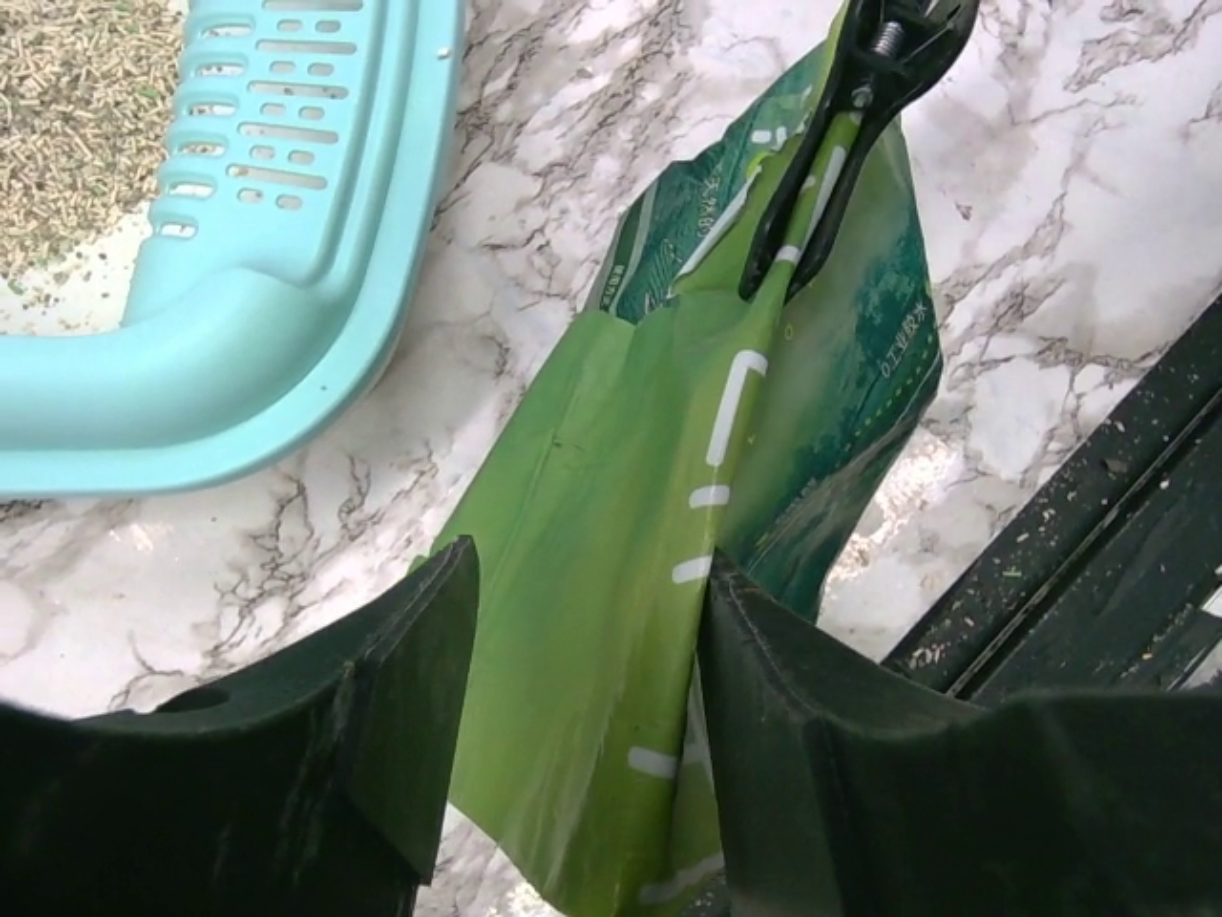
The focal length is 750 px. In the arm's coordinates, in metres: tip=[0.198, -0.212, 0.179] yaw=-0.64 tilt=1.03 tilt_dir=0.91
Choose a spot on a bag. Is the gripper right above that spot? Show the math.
Bag: at (592, 478)
Where the gripper would land: (584, 561)
Gap right in the image ≈ 0.002 m
Gap up in the image ≈ 0.018 m
Image right, in the arm's axes = (cos(yaw), sin(yaw)) = (cos(-0.64), sin(-0.64)) = (0.802, -0.597)
Image up, in the arm's axes = (-sin(yaw), cos(yaw)) = (0.597, 0.802)
Move = gap right · image right + gap up · image up = 0.002 · (0.802, -0.597) + 0.018 · (0.597, 0.802) = (0.012, 0.013) m
Goal = tip + move = (0.198, -0.212) + (0.012, 0.013) = (0.210, -0.199) m
Length of the move = √(0.012² + 0.013²) = 0.018 m
Lined up (within 0.02 m)? 0.018 < 0.02, so yes
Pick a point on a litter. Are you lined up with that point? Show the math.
Litter: at (77, 96)
Where the gripper would land: (584, 561)
Gap right in the image ≈ -0.215 m
Gap up in the image ≈ 0.199 m
Image right, in the arm's axes = (cos(yaw), sin(yaw)) = (cos(-0.64), sin(-0.64)) = (0.802, -0.597)
Image up, in the arm's axes = (-sin(yaw), cos(yaw)) = (0.597, 0.802)
Move = gap right · image right + gap up · image up = -0.215 · (0.802, -0.597) + 0.199 · (0.597, 0.802) = (-0.054, 0.288) m
Goal = tip + move = (0.198, -0.212) + (-0.054, 0.288) = (0.144, 0.076) m
Length of the move = √((-0.054)² + 0.288²) = 0.293 m
Lined up (within 0.02 m)? 0.293 ≥ 0.02, so no
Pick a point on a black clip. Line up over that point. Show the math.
Black clip: at (867, 67)
Where the gripper would land: (584, 561)
Gap right in the image ≈ 0.053 m
Gap up in the image ≈ 0.091 m
Image right, in the arm's axes = (cos(yaw), sin(yaw)) = (cos(-0.64), sin(-0.64)) = (0.802, -0.597)
Image up, in the arm's axes = (-sin(yaw), cos(yaw)) = (0.597, 0.802)
Move = gap right · image right + gap up · image up = 0.053 · (0.802, -0.597) + 0.091 · (0.597, 0.802) = (0.097, 0.041) m
Goal = tip + move = (0.198, -0.212) + (0.097, 0.041) = (0.295, -0.171) m
Length of the move = √(0.097² + 0.041²) = 0.105 m
Already lined up (within 0.02 m)? 0.105 ≥ 0.02, so no
